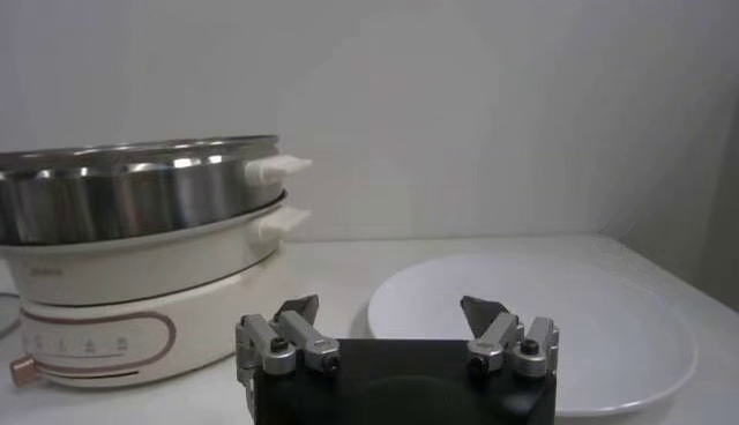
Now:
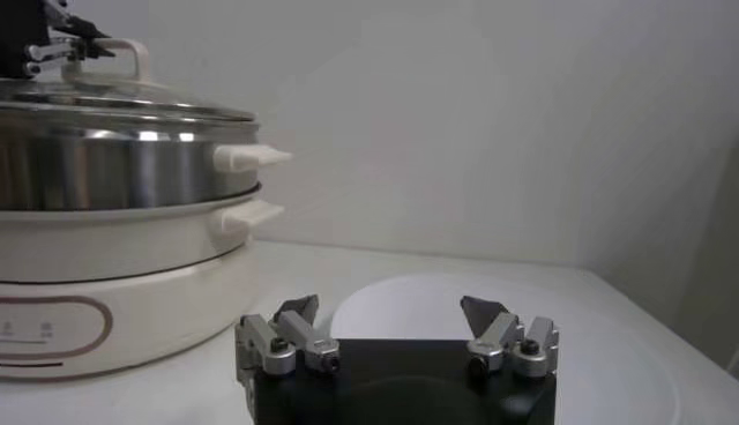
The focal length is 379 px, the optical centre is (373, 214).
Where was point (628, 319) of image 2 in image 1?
[649, 276]
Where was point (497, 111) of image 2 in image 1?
[499, 89]
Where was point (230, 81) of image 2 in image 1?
[238, 93]
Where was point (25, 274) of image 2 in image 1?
[97, 298]
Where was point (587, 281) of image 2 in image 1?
[606, 244]
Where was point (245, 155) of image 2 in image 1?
[272, 167]
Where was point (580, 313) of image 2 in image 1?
[601, 276]
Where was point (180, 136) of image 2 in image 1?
[210, 159]
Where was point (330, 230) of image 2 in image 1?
[351, 224]
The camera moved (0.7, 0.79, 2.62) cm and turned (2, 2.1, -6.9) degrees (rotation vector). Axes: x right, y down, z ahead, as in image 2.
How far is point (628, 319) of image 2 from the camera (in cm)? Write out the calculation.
Same point in image 1: (649, 276)
Lens distortion: small
With the camera's turn undone = (649, 276) rotated by (-2, -2.1, 6.9) degrees = (620, 319)
Disparity in x = 620 - 628 = -8 px, too small to triangulate
Estimated depth: about 50.5 cm
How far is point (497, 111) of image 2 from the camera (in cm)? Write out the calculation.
Same point in image 1: (499, 89)
Lens distortion: small
With the camera's turn undone = (499, 89) rotated by (-2, -2.1, 6.9) degrees = (496, 120)
Disparity in y = 120 - 111 = 9 px, too small to triangulate
Estimated depth: about 64.3 cm
